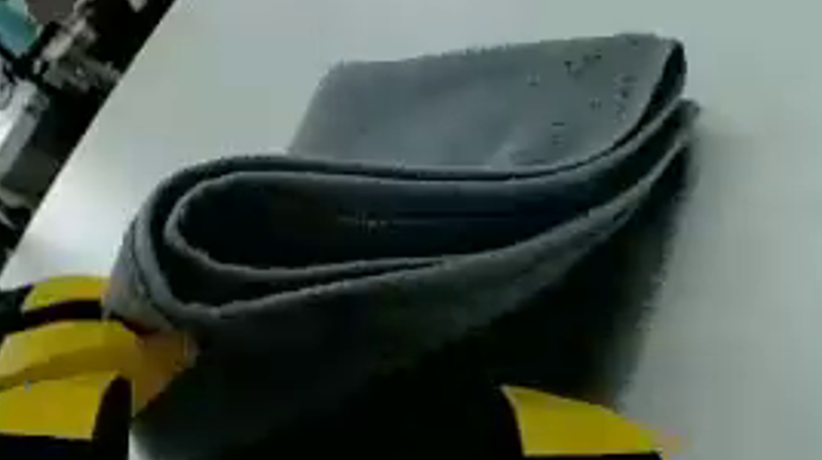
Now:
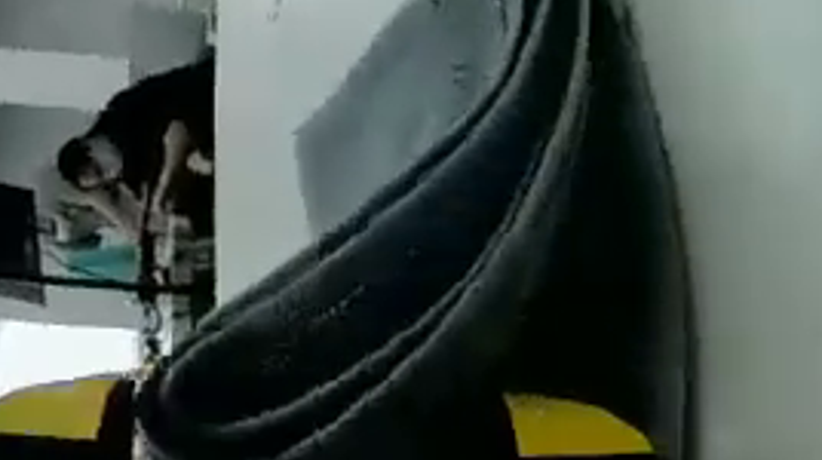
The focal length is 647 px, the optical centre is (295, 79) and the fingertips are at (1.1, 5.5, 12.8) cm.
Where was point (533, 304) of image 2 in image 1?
[500, 319]
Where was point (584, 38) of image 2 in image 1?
[657, 171]
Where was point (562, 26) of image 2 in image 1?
[648, 153]
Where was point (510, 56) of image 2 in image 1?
[610, 145]
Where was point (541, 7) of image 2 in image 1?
[646, 129]
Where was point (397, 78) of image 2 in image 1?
[495, 89]
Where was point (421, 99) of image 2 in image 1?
[514, 122]
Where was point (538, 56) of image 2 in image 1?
[624, 159]
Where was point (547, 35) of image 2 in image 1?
[638, 151]
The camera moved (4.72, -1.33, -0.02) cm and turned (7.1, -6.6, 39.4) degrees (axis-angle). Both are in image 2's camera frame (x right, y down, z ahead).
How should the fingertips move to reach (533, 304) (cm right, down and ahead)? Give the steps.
In image 1: (500, 319)
Lens distortion: too large to triangulate
Depth ≈ 12.6 cm
Right of the camera ≈ 5.1 cm
Down from the camera ≈ 4.8 cm
From the fingertips = (right, down, depth) - fingertips = (5.1, 4.8, 12.6) - (1.1, 5.5, 12.8) = (4.0, -0.7, -0.2) cm
Would closing now pinch that exact spot? maybe
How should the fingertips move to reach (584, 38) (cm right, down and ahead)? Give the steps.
In image 1: (657, 171)
Lens distortion: too large to triangulate
Depth ≈ 14.1 cm
Right of the camera ≈ 6.8 cm
Down from the camera ≈ -1.0 cm
From the fingertips = (right, down, depth) - fingertips = (6.8, -1.0, 14.1) - (1.1, 5.5, 12.8) = (5.7, -6.5, 1.3) cm
Would closing now pinch that exact spot? no
